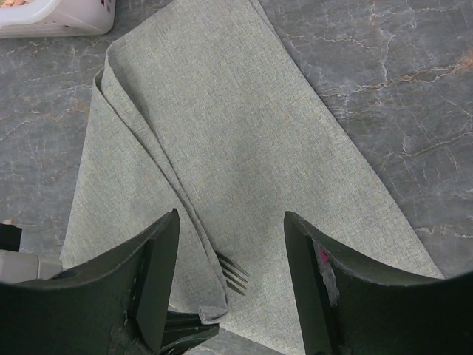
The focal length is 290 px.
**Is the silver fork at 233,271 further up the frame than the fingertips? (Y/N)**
N

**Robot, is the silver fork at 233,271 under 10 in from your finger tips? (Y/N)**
Y

